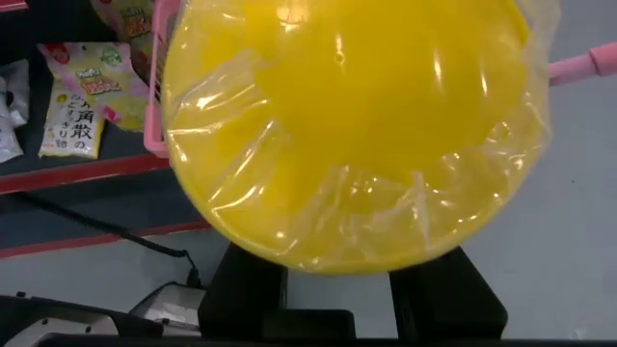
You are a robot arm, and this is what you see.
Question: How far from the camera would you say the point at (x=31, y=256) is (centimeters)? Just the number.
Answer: 113.1

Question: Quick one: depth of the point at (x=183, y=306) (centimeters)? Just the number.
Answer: 85.8

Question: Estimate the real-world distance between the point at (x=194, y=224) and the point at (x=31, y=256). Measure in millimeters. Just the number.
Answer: 630

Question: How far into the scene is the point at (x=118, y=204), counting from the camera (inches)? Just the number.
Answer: 42.1

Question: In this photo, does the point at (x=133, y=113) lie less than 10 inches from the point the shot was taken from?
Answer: no

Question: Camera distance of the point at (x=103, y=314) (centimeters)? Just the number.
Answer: 40.4

